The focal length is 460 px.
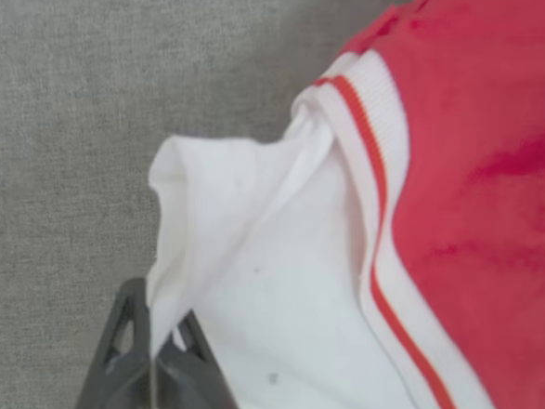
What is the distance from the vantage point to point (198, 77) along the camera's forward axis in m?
0.183

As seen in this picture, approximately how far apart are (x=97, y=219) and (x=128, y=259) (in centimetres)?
2.0

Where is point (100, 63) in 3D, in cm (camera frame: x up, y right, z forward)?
(5.8, -6.9, 17.9)

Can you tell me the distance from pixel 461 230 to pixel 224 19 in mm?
117

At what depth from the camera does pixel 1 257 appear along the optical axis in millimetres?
162

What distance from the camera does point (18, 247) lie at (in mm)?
164

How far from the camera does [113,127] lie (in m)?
0.176

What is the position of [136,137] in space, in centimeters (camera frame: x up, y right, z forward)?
(2.7, -5.3, 17.6)

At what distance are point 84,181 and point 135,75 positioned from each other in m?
0.048

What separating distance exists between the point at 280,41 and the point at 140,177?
0.254ft

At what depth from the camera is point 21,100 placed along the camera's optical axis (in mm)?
172

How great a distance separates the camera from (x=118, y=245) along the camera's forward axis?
6.71 inches

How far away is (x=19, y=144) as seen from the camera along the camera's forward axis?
0.169 metres

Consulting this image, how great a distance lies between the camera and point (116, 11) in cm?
18.3

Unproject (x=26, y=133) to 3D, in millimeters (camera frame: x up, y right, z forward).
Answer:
(30, -99, 170)

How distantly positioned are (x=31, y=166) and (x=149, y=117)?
5.2 cm

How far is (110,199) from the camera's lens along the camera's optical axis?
0.564ft
